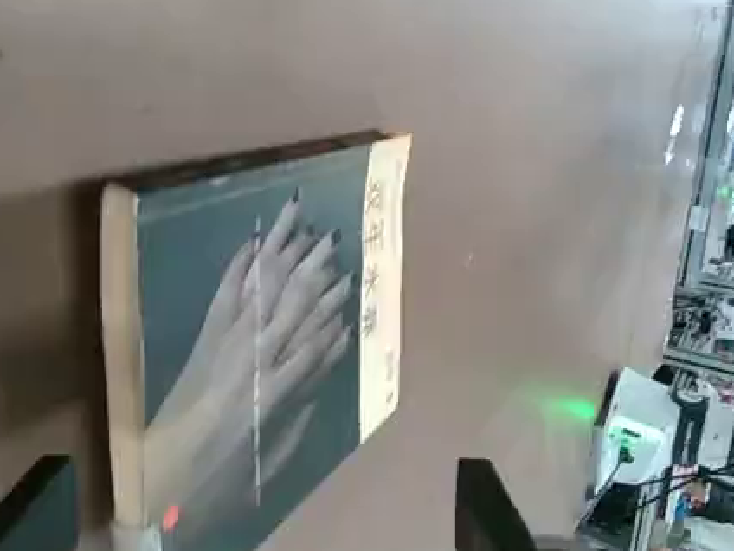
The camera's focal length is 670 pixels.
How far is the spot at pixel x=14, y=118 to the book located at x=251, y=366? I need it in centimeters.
12.4
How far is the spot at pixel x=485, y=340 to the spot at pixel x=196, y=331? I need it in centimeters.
40.3
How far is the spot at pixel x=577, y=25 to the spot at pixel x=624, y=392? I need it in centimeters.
75.9
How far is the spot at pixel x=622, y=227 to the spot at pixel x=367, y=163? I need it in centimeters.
80.2
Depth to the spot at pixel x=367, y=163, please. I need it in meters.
0.323
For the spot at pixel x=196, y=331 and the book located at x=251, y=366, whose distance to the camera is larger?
book located at x=251, y=366
